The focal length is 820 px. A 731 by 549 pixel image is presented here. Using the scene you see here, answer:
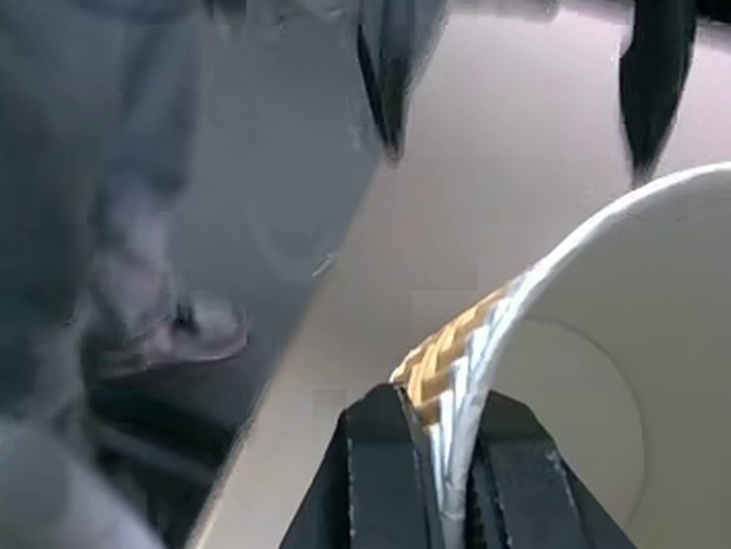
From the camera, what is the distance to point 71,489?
17.93 inches

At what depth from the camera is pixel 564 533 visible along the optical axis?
66mm

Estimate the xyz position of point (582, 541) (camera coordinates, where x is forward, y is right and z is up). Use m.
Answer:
(0.065, 0.018, -0.022)

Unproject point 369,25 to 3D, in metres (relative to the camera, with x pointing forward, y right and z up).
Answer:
(0.228, 0.001, 0.068)

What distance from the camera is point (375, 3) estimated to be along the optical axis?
0.232 m

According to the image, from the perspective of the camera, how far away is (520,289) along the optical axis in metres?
0.080

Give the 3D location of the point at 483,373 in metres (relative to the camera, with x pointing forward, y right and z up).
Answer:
(0.075, 0.011, -0.009)

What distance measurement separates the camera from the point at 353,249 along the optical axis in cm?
42.5

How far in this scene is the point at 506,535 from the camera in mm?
66

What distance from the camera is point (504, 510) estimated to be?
0.067 metres

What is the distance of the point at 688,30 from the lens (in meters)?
0.231

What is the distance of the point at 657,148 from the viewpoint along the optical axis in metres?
0.232
